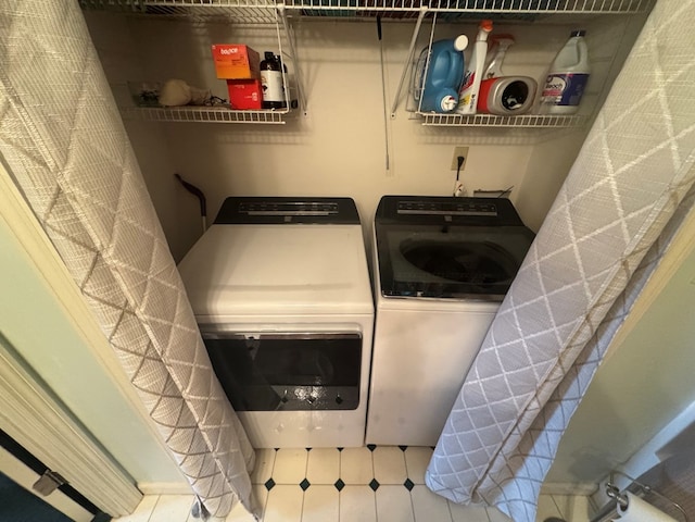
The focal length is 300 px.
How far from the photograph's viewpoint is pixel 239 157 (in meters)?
1.34

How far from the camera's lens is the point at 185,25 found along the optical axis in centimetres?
109

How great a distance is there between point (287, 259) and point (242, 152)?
632 millimetres

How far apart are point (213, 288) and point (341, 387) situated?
0.58m

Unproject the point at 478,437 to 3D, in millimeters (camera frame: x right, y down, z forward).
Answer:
(428, 577, 965)

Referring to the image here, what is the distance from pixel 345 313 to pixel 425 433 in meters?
0.81

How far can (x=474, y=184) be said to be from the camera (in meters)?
1.44

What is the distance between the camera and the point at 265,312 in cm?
86

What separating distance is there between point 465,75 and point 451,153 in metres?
0.38

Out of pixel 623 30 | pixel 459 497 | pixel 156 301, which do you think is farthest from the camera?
pixel 459 497

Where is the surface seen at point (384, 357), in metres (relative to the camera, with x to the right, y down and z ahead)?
(0.13, 0.32, 0.99)

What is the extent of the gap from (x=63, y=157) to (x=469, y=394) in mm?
1125

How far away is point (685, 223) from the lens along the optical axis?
0.56 m

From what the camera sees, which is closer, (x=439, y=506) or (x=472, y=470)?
(x=472, y=470)

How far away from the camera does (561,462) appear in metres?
1.16

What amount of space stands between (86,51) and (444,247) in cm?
108

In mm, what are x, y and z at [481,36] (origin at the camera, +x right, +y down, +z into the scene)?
(425, -710, 935)

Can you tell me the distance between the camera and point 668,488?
95 centimetres

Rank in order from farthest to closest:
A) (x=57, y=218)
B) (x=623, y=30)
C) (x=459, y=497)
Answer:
(x=459, y=497), (x=623, y=30), (x=57, y=218)

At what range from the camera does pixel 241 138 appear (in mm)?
1307

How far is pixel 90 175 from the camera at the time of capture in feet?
1.65

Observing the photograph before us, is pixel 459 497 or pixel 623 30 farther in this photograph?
pixel 459 497
